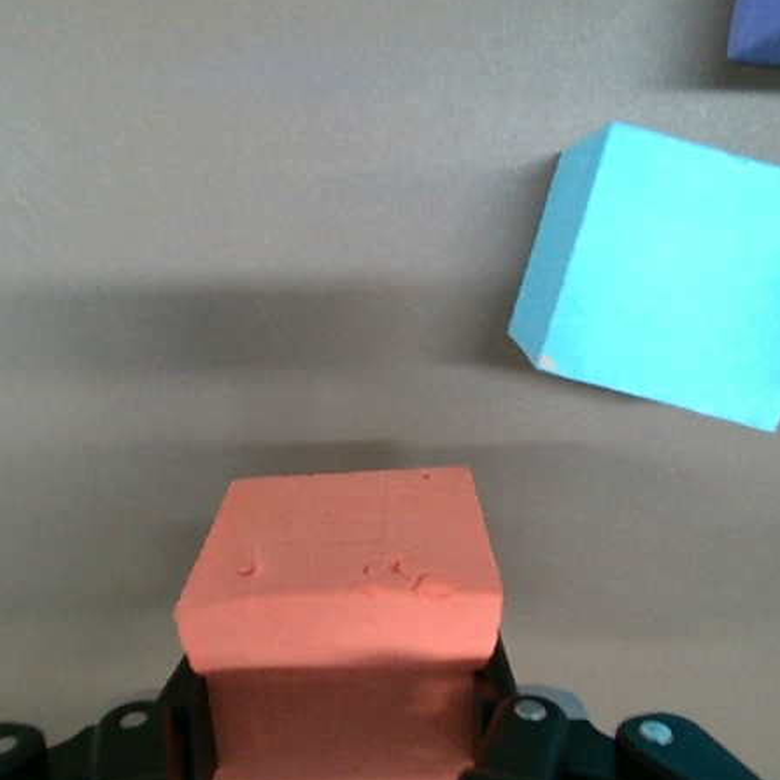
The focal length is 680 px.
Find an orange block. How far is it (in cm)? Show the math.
Position in the image: (339, 609)
Endpoints: (183, 643), (495, 643)
Span in the image = 495 - 183 = 312 px
True span ≈ 5.9 cm
Distance = focal length · true span / span in the image = 680 · 5.9 / 312 = 12.9 cm
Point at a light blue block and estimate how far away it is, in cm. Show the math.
Position in the image: (684, 267)
Endpoints: (653, 398), (721, 151)
Span in the image = √((721 - 653)² + (398 - 151)²) = 256 px
True span ≈ 5.7 cm
Distance = focal length · true span / span in the image = 680 · 5.7 / 256 = 15.1 cm
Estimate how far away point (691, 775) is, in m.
0.096
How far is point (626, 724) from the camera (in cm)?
11.0
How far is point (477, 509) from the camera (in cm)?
15.5
